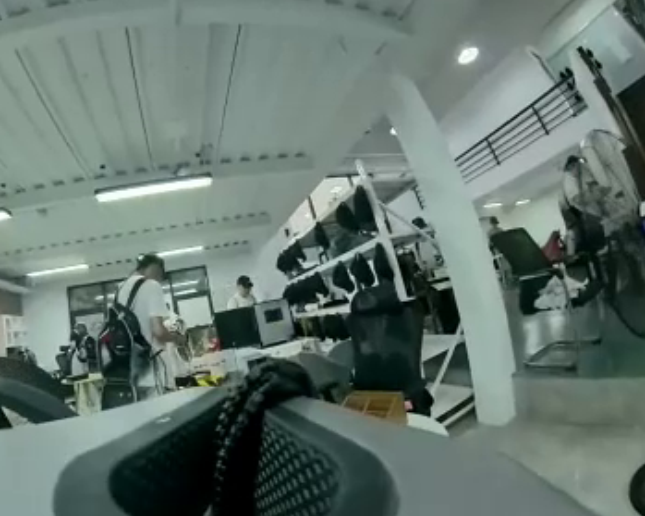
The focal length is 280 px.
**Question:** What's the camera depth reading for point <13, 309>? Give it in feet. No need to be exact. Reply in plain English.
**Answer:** About 9 ft.

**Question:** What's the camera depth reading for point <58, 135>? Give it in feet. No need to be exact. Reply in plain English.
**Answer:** About 5 ft.

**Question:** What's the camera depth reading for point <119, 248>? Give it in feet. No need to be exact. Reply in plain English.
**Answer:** About 12 ft.

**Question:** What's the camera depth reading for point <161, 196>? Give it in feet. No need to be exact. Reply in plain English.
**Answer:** About 11 ft.

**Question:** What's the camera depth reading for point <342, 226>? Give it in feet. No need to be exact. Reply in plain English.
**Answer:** About 7 ft.

